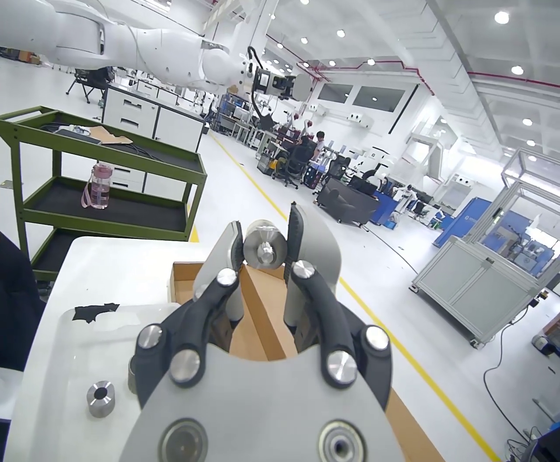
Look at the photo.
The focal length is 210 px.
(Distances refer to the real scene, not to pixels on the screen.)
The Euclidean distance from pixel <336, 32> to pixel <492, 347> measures 6.08 m.
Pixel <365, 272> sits 2.39 m from the camera.
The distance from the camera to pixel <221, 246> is 0.11 m.
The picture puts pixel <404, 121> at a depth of 5.22 m.
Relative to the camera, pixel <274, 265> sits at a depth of 0.11 m.
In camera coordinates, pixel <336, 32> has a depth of 4.35 m.
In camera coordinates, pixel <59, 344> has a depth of 0.31 m.
